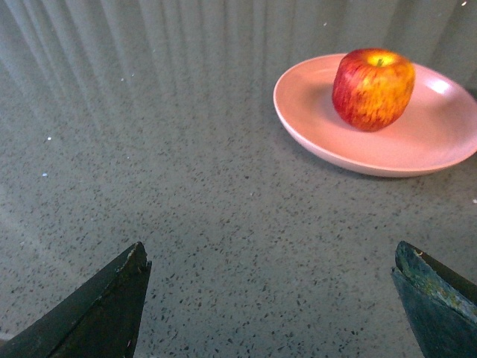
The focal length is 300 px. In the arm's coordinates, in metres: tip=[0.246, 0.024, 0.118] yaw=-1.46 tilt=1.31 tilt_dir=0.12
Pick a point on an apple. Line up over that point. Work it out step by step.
Apple: at (373, 85)
Going straight down, the gripper lands at: (254, 343)
Error right in the image ≈ 0.104 m
Error up in the image ≈ 0.180 m
Image right, in the arm's axes = (cos(yaw), sin(yaw)) = (cos(-1.46), sin(-1.46)) = (0.111, -0.994)
Image up, in the arm's axes = (-sin(yaw), cos(yaw)) = (0.994, 0.111)
Move = error right · image right + error up · image up = 0.104 · (0.111, -0.994) + 0.180 · (0.994, 0.111) = (0.190, -0.083) m
Goal = tip + move = (0.246, 0.024) + (0.190, -0.083) = (0.436, -0.059) m
Length of the move = √(0.190² + (-0.083)²) = 0.207 m
Lined up to begin with (within 0.02 m)? 0.207 ≥ 0.02, so no
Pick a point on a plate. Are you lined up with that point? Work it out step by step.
Plate: at (433, 137)
Going straight down, the gripper lands at: (254, 343)
Error right in the image ≈ 0.178 m
Error up in the image ≈ 0.176 m
Image right, in the arm's axes = (cos(yaw), sin(yaw)) = (cos(-1.46), sin(-1.46)) = (0.111, -0.994)
Image up, in the arm's axes = (-sin(yaw), cos(yaw)) = (0.994, 0.111)
Move = error right · image right + error up · image up = 0.178 · (0.111, -0.994) + 0.176 · (0.994, 0.111) = (0.195, -0.157) m
Goal = tip + move = (0.246, 0.024) + (0.195, -0.157) = (0.441, -0.133) m
Length of the move = √(0.195² + (-0.157)²) = 0.250 m
Lined up (within 0.02 m)? 0.250 ≥ 0.02, so no
